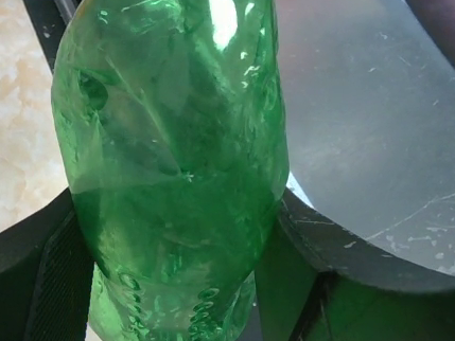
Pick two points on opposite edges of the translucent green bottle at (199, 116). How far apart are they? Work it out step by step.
Physical size ≈ 5.2 cm
Edge pixels: (54, 122), (285, 114)
Size in pixels = √((285 - 54)² + (122 - 114)²) = 231 px
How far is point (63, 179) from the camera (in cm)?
36.1
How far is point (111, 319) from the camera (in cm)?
11.7
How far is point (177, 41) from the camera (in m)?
0.085
